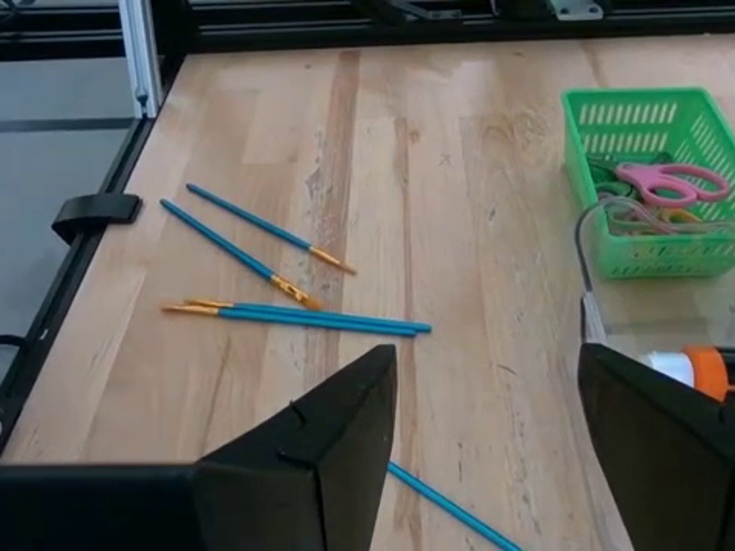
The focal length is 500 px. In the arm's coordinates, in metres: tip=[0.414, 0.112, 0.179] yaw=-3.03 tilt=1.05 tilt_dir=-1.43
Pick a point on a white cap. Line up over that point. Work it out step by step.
White cap: at (672, 361)
Where the gripper would land: (481, 542)
Gap right in the picture ≈ 0.108 m
Gap up in the picture ≈ 0.081 m
Picture right, in the arm's axes = (cos(yaw), sin(yaw)) = (cos(-3.03), sin(-3.03)) = (-0.994, -0.111)
Picture up, in the arm's axes = (-sin(yaw), cos(yaw)) = (0.111, -0.994)
Move = gap right × picture right + gap up × picture up = 0.108 × (-0.994, -0.111) + 0.081 × (0.111, -0.994) = (-0.098, -0.093) m
New position = tip + move = (0.414, 0.112) + (-0.098, -0.093) = (0.316, 0.019) m
Length of the move = √((-0.098)² + (-0.093)²) = 0.135 m
Already lined up (within 0.02 m)? 0.135 ≥ 0.02, so no
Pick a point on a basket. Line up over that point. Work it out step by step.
Basket: at (628, 124)
Where the gripper would land: (481, 542)
Gap right in the picture ≈ 0.133 m
Gap up in the picture ≈ 0.292 m
Picture right, in the arm's axes = (cos(yaw), sin(yaw)) = (cos(-3.03), sin(-3.03)) = (-0.994, -0.111)
Picture up, in the arm's axes = (-sin(yaw), cos(yaw)) = (0.111, -0.994)
Move = gap right × picture right + gap up × picture up = 0.133 × (-0.994, -0.111) + 0.292 × (0.111, -0.994) = (-0.100, -0.305) m
New position = tip + move = (0.414, 0.112) + (-0.100, -0.305) = (0.314, -0.193) m
Length of the move = √((-0.100)² + (-0.305)²) = 0.321 m
Already lined up (within 0.02 m)? 0.321 ≥ 0.02, so no
